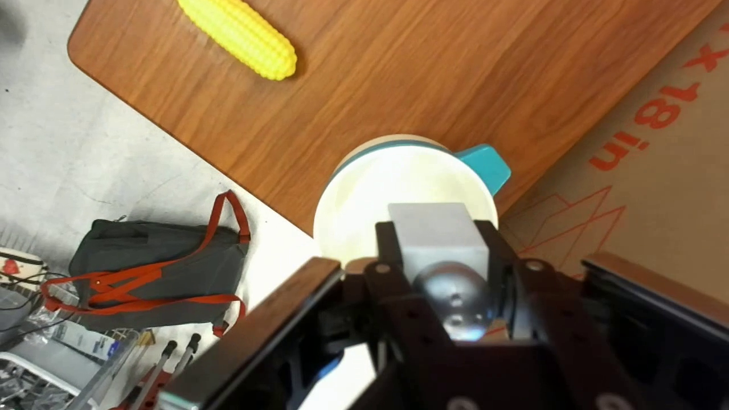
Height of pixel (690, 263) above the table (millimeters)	104
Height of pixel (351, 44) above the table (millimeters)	0
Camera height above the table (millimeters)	319
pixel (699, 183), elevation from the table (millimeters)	68
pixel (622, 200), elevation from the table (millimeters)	38
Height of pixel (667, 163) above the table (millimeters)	42
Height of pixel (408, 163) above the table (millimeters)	114
